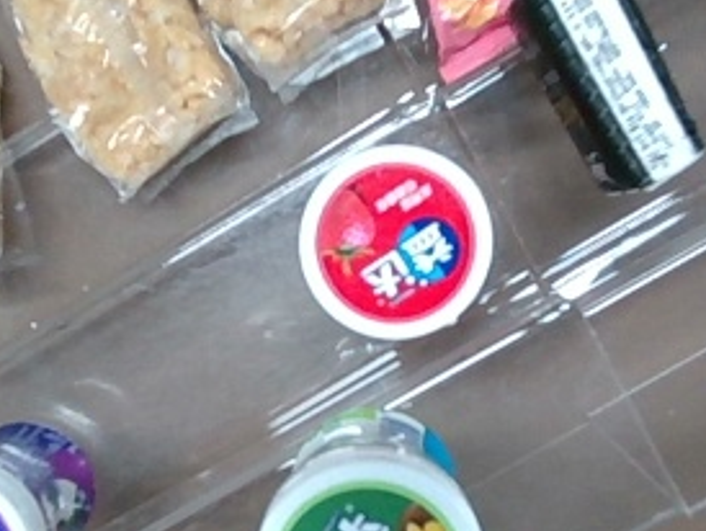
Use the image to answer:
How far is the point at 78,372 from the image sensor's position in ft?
1.51

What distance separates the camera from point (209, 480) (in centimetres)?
45.6

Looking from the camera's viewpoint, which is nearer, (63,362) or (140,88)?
(140,88)

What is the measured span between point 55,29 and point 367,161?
0.21 metres

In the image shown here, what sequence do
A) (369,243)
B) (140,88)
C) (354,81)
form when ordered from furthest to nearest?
(354,81) > (140,88) > (369,243)

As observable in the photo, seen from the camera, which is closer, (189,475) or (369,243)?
(369,243)

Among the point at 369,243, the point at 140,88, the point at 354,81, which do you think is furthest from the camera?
the point at 354,81

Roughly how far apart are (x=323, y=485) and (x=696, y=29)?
1.020 ft

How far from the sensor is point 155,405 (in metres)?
0.46

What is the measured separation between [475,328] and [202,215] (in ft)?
0.44

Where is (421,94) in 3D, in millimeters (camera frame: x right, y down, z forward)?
(30, -73, 447)

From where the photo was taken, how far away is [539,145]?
0.45m

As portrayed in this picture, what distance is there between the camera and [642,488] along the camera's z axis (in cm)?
45.2

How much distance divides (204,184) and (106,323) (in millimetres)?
78

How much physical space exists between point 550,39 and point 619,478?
0.741 ft

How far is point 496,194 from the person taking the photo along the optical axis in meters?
0.45

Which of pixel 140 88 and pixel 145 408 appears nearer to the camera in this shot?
pixel 140 88

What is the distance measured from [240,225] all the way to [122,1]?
0.10 m

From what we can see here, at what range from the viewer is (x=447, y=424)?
1.491ft

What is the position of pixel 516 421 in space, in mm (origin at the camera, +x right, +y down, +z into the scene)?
(75, 72, 453)

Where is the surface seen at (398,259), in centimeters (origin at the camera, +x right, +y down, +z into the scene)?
(1.3, -0.1, 28.5)

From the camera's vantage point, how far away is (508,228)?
0.45 m

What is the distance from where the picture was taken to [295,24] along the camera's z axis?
0.40 meters
